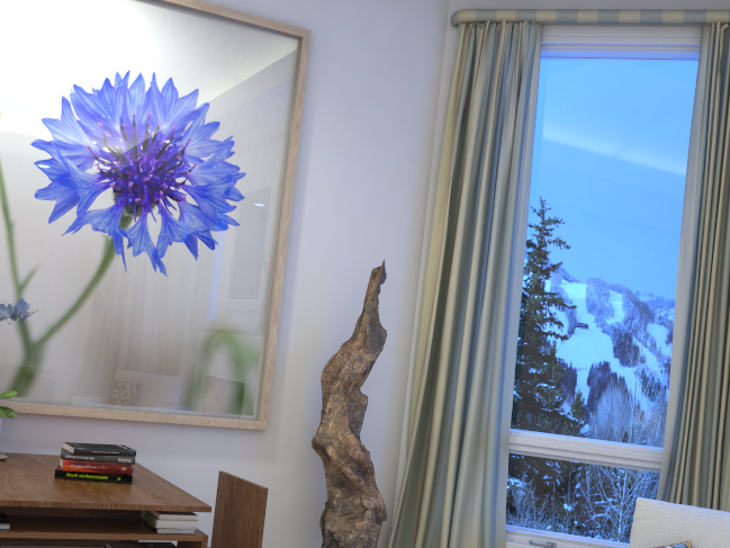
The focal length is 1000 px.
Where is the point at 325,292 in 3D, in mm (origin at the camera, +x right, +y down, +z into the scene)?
(-147, 68, 3723)

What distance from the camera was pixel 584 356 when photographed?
376 cm

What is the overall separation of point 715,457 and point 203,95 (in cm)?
222

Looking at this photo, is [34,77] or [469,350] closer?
[34,77]

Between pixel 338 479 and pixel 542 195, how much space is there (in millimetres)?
1351

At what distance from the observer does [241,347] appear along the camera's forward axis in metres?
3.56

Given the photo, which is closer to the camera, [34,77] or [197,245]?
[34,77]

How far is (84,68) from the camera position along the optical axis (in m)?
3.35

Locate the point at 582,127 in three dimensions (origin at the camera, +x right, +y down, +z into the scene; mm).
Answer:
(832, -558, 3864)

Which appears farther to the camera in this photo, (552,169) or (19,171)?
(552,169)

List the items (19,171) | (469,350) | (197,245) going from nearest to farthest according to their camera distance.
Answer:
(19,171) → (197,245) → (469,350)

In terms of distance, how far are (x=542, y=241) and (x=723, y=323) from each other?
74 cm

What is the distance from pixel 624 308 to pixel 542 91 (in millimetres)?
903

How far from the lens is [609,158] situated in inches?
150

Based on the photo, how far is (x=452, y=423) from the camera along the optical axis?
370cm

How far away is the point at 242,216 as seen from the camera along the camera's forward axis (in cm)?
358

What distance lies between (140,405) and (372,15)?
5.57 ft

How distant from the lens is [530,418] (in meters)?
3.79

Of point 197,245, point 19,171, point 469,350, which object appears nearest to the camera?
point 19,171

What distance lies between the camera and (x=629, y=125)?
12.5 feet

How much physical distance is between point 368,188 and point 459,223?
0.37m

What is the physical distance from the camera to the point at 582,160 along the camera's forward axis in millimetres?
3851

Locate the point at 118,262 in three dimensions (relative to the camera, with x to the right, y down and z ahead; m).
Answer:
(-0.83, -0.04, 3.38)
